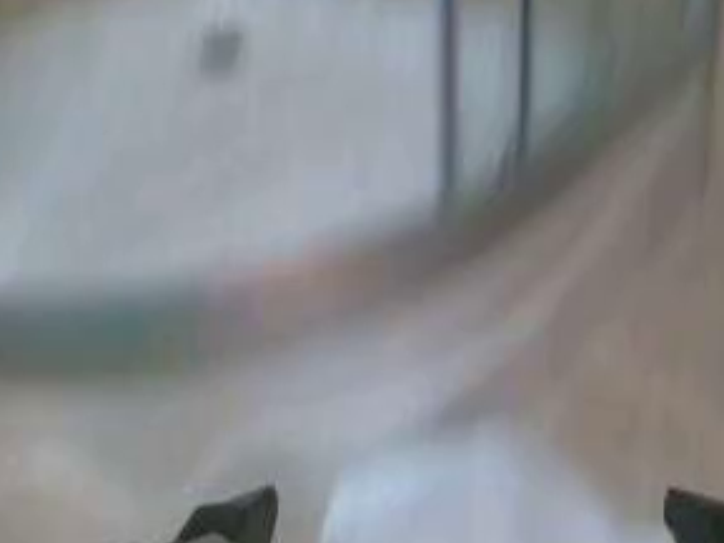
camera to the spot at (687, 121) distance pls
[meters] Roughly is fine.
0.98 meters.
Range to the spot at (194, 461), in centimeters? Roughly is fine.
65 centimeters.
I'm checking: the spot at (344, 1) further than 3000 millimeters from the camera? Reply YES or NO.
NO.
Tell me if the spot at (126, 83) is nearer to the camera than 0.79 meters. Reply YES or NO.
NO.
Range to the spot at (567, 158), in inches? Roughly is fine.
30 inches.
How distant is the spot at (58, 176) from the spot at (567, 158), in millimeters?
570 millimeters.
